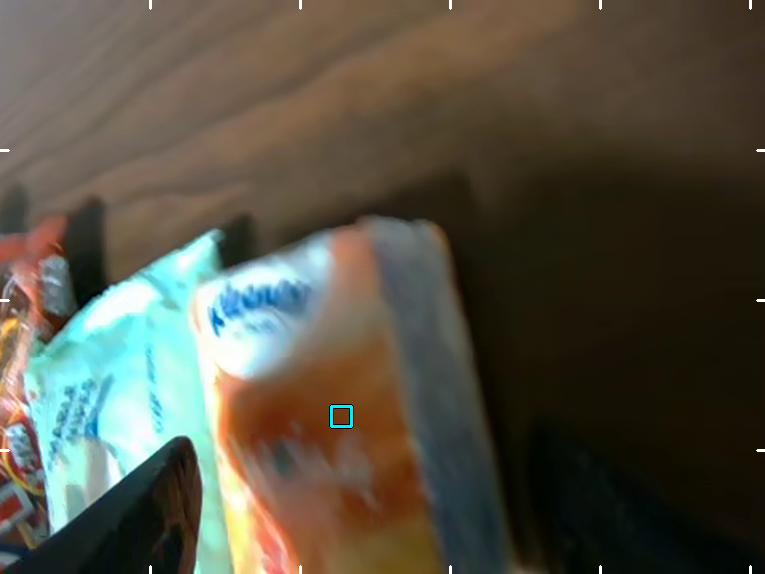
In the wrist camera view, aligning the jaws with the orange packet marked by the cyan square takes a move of 0.1 centimetres to the left and 1.4 centimetres up.
